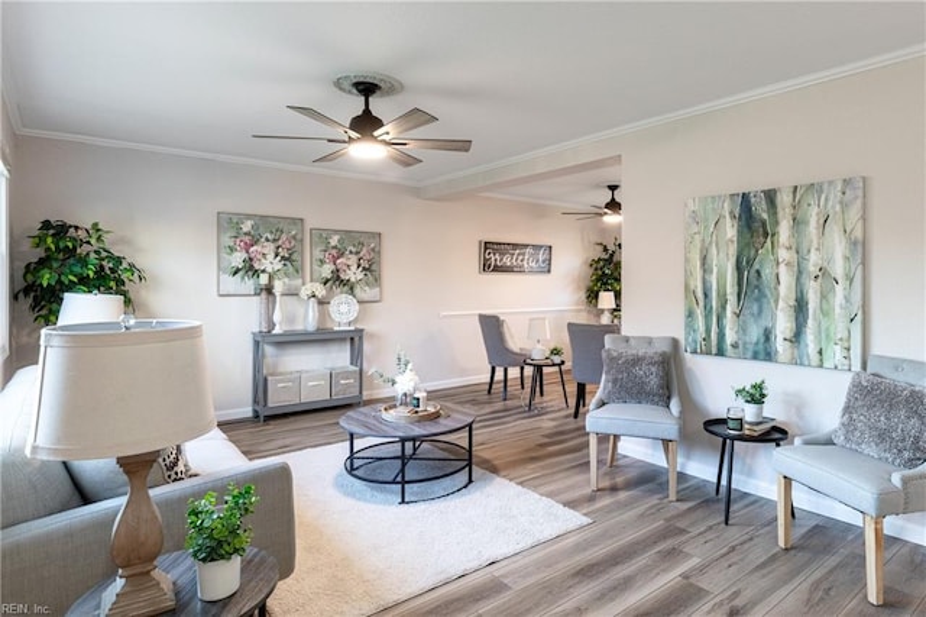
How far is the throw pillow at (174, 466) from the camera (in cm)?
188.5
